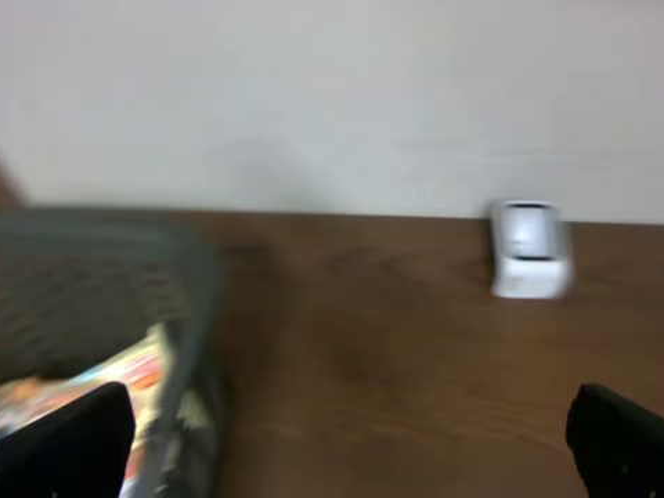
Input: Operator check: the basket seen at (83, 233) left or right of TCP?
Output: left
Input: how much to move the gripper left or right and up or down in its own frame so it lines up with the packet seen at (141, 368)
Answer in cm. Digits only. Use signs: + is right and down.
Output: -21.3, 23.8
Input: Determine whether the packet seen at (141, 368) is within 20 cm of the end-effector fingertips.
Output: no
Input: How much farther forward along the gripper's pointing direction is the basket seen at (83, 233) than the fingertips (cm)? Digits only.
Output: 27.7
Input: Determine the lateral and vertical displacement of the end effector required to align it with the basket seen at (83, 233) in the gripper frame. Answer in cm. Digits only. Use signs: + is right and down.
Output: -22.6, 8.2
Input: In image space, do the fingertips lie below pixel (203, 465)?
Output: no
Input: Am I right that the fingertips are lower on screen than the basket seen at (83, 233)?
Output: yes
